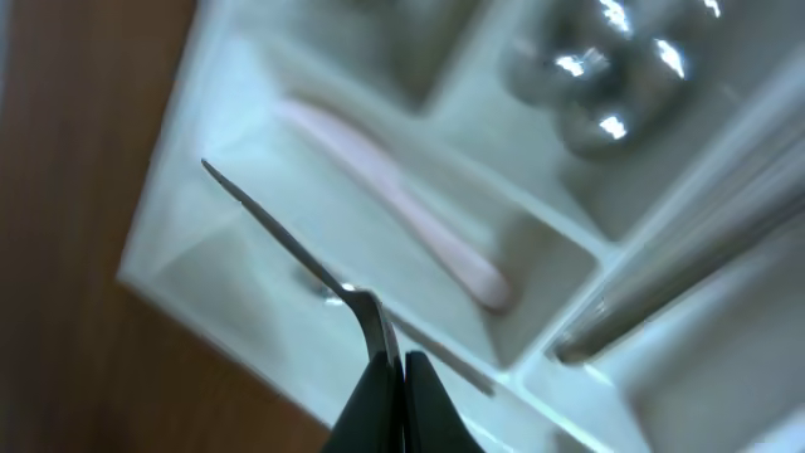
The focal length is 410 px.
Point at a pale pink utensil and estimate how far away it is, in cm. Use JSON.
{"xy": [403, 206], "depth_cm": 24.3}
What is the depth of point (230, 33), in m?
0.19
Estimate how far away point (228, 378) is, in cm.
32.3
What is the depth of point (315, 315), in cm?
27.8
